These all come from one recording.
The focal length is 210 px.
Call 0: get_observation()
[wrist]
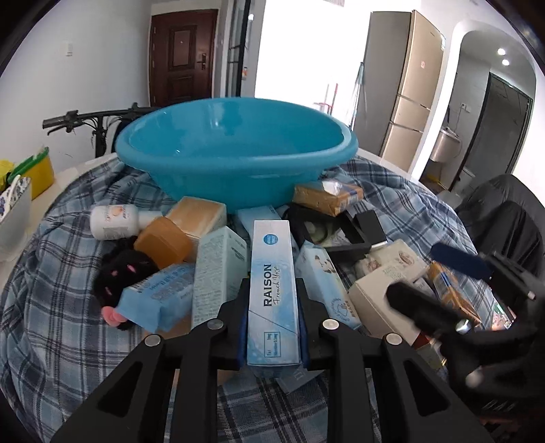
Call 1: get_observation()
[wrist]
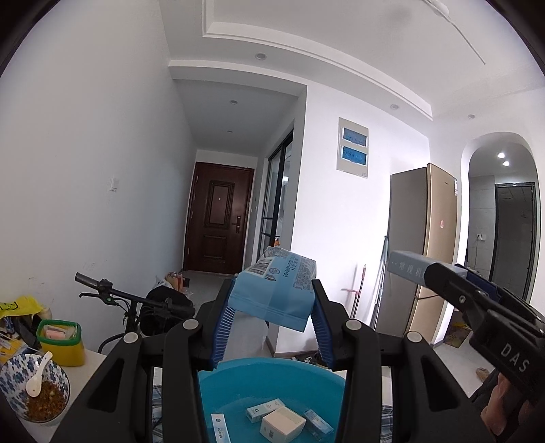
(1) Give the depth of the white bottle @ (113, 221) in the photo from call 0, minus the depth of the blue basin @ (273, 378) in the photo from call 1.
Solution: -7.9 inches
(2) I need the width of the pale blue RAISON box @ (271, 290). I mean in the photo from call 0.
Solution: 0.9 inches
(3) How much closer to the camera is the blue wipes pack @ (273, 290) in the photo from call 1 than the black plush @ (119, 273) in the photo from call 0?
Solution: 1.5 inches
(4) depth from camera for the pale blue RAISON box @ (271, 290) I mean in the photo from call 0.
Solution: 3.8 inches
